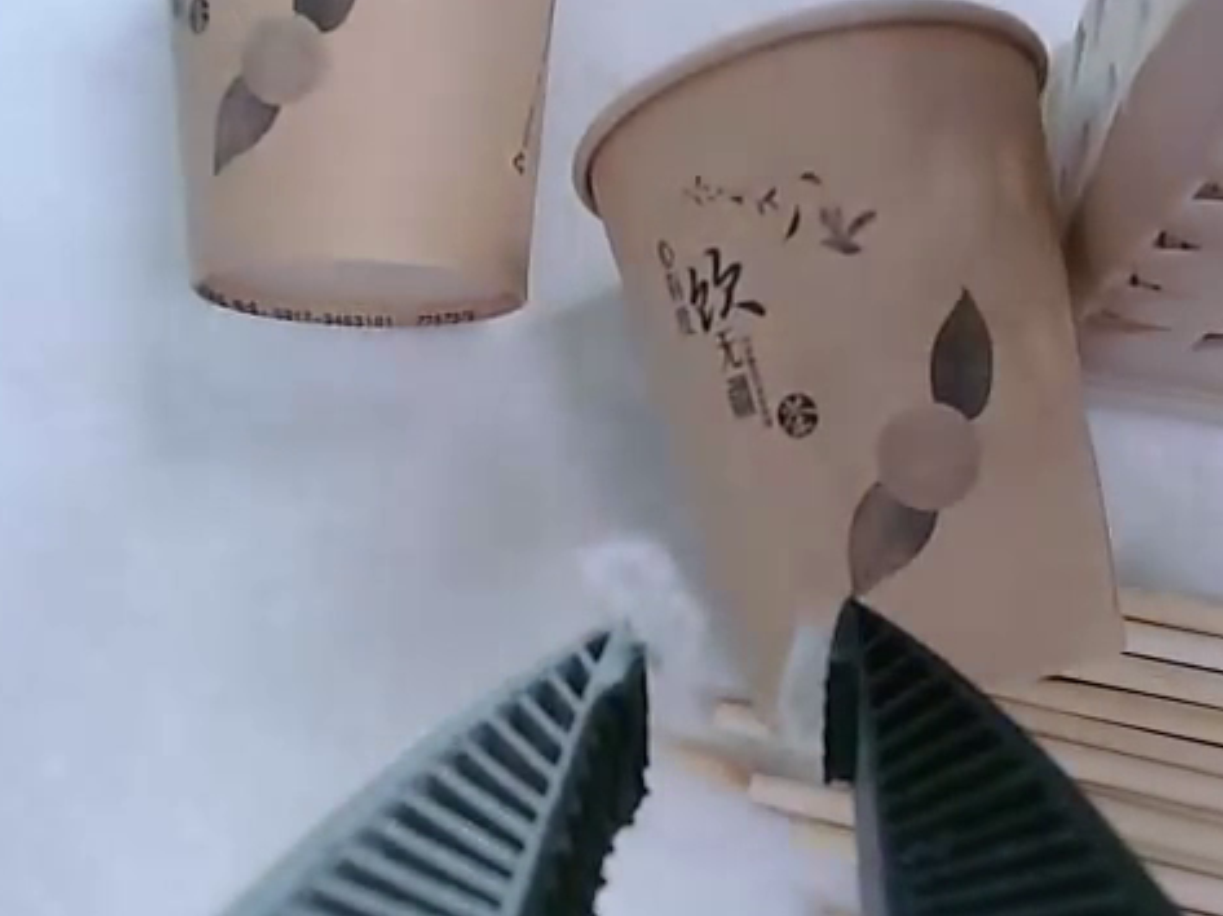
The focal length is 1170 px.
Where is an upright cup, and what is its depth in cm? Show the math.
Location: (355, 40)
Endpoints: (177, 65), (546, 65)
Size in the image = 546 - 177 = 369 px
Actual size: about 5.3 cm
Depth = focal length * actual size / size in the image = 1170 * 5.3 / 369 = 16.8 cm
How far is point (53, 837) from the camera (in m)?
0.21
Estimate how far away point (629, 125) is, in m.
0.15
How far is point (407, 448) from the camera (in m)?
0.22
